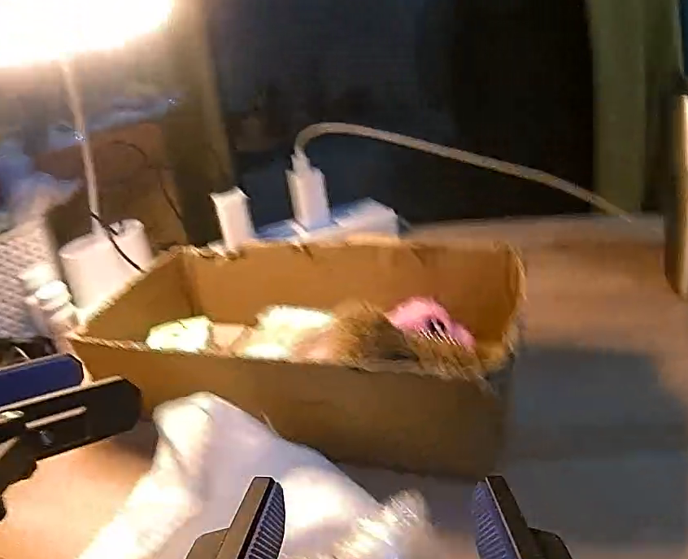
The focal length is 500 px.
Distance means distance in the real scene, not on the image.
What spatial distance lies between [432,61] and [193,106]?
45.0 centimetres

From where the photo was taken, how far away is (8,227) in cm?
42.0

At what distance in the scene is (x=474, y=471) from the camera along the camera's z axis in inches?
8.09

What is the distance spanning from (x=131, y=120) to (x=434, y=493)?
51.7 cm

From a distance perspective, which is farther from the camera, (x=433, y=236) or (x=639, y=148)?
(x=639, y=148)

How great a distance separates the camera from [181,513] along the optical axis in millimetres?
160

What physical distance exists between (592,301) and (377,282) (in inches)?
6.41

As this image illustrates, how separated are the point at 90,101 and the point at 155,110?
0.08 m

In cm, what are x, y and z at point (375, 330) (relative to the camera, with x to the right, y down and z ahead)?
(1.5, 2.4, 23.3)

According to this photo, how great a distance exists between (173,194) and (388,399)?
0.42m

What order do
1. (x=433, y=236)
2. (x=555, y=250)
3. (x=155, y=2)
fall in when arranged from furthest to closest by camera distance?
(x=433, y=236)
(x=555, y=250)
(x=155, y=2)

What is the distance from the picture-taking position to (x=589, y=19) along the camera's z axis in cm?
73.7

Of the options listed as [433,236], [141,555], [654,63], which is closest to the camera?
[141,555]

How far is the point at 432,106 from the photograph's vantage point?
855 mm

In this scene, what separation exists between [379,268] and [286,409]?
0.12 m

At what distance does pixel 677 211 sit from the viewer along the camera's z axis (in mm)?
305

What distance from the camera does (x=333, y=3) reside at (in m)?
0.76

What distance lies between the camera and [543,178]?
88.4 cm

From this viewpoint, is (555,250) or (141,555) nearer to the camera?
(141,555)

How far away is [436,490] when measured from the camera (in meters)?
0.21

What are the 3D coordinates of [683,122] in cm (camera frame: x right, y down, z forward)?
(22.4, -11.6, 27.1)

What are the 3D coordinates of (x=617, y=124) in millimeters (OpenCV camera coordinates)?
(485, -299, 784)
